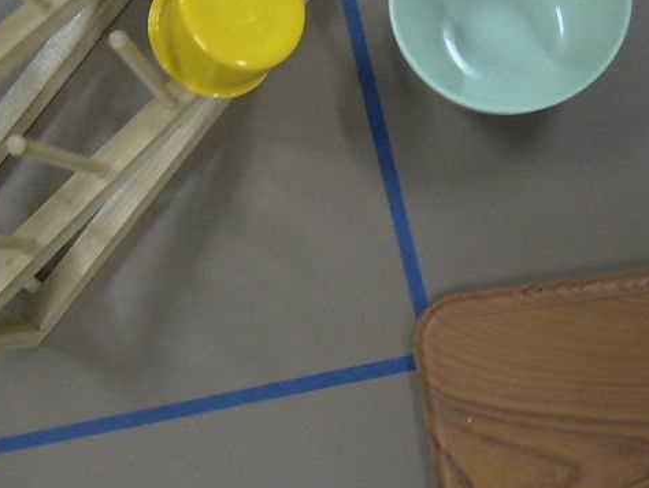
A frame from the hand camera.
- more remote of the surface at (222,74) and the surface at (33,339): The surface at (33,339).
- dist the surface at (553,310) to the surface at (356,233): 13 centimeters.
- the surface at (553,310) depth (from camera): 38 centimeters.
